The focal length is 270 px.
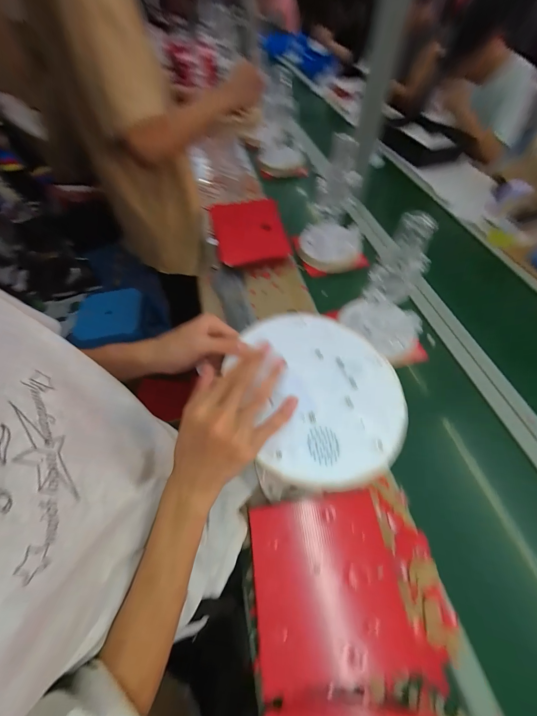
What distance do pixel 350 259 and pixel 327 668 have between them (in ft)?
3.086

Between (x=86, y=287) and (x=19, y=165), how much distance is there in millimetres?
885

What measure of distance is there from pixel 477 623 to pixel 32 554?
37.39 inches

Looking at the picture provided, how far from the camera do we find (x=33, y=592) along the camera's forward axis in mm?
156

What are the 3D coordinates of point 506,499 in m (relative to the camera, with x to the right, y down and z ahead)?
(0.624, 0.370, 0.691)

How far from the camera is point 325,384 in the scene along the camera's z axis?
31.7 centimetres

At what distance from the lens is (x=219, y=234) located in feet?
3.334

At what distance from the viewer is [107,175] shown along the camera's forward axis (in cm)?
71.1

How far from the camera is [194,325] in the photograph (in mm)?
315

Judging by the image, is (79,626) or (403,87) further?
(403,87)

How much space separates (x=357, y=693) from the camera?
0.406 metres

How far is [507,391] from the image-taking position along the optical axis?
0.670 metres

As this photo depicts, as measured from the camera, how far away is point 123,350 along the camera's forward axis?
0.320 meters

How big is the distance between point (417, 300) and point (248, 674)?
101.2 centimetres

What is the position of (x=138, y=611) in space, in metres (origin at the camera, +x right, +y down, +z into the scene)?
(-0.118, 0.229, 0.241)

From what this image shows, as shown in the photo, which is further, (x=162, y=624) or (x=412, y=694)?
(x=412, y=694)

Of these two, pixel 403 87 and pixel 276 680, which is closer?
pixel 276 680

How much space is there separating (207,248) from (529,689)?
4.648 feet

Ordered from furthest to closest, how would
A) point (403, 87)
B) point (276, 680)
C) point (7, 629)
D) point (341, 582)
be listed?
point (403, 87)
point (341, 582)
point (276, 680)
point (7, 629)

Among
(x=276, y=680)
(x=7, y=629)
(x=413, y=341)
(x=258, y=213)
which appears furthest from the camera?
(x=258, y=213)

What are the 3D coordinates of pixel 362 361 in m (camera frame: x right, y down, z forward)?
(0.117, 0.005, 0.330)

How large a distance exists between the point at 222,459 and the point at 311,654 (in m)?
0.371

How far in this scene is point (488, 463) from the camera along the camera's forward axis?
2.379 ft
